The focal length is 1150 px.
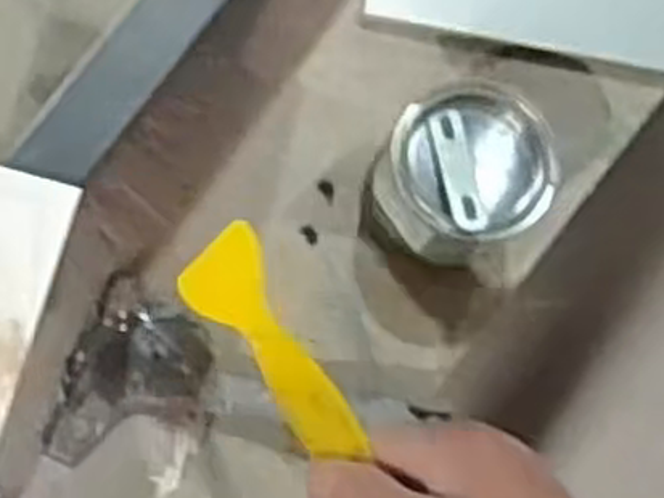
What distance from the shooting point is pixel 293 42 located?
2.196ft

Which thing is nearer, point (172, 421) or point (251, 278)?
point (251, 278)

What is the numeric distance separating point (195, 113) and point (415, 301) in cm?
16.0

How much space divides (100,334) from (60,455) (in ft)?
0.21

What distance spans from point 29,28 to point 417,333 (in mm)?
277

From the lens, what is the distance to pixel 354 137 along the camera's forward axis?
660 mm

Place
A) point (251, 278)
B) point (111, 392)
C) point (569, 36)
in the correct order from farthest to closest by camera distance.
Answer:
point (569, 36) → point (111, 392) → point (251, 278)

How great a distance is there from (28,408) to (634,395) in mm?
1098

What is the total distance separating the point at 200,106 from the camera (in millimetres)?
653

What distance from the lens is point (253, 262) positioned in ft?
1.69

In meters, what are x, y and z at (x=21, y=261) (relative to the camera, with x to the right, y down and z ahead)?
(-0.121, 0.006, 0.441)

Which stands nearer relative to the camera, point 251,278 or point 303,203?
point 251,278

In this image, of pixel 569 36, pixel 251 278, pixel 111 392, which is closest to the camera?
pixel 251 278

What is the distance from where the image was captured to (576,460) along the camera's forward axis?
62.45 inches

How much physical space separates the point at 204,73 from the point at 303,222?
0.340ft

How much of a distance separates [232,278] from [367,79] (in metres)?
0.20

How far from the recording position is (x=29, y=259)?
44.2 centimetres

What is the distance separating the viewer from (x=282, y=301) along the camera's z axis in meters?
0.64

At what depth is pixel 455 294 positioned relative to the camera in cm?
65.5

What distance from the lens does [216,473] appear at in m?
0.61

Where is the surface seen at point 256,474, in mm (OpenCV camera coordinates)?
(-41, 116, 612)

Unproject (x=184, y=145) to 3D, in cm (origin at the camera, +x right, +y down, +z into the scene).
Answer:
(-8.4, -5.8, 64.6)

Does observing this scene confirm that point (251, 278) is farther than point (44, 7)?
No
